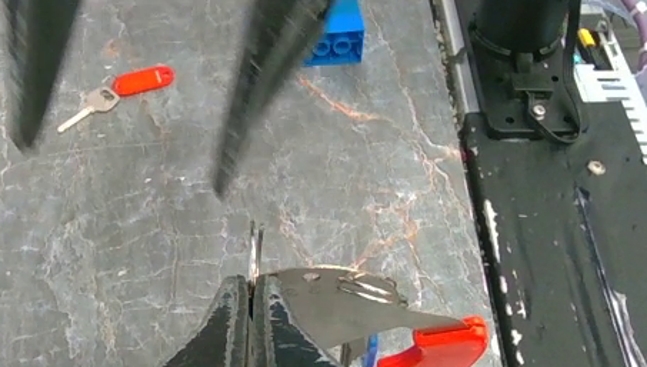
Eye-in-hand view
- point (446, 4) depth (from camera): 0.53m
- camera depth of point (123, 264): 0.38m
- extra camera distance point (214, 36) compared to point (167, 177): 0.09m
- estimated 3D distance, point (167, 177) to point (123, 264): 0.07m
- point (62, 113) depth: 0.46m
- point (507, 304) depth from viewpoint: 0.37m
